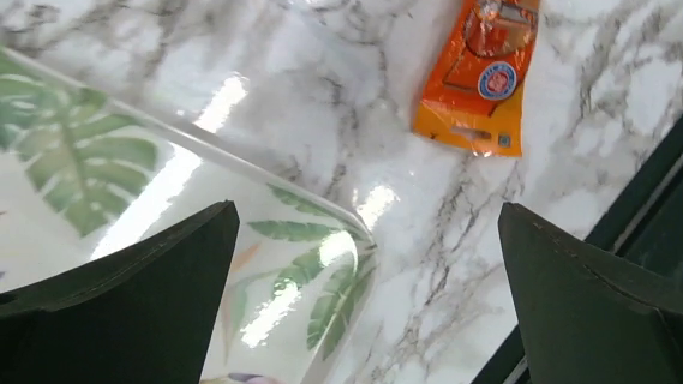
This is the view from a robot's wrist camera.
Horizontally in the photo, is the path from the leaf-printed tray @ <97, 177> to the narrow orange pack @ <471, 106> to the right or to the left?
right

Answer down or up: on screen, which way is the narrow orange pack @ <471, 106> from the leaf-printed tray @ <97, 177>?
up

